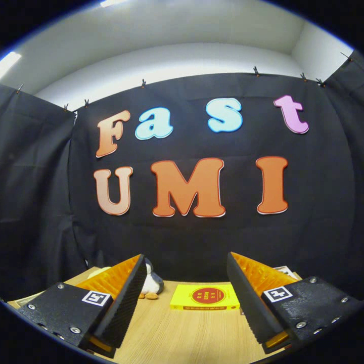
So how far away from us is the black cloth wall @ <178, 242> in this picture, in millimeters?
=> 790 mm
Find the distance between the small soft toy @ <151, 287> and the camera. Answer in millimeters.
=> 530 mm
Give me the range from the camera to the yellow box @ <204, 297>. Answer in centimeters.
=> 47.2 cm
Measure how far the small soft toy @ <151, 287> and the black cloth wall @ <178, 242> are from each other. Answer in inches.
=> 12.2 in
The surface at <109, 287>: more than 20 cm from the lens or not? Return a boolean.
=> False
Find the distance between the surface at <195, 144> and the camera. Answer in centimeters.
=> 83.9 cm
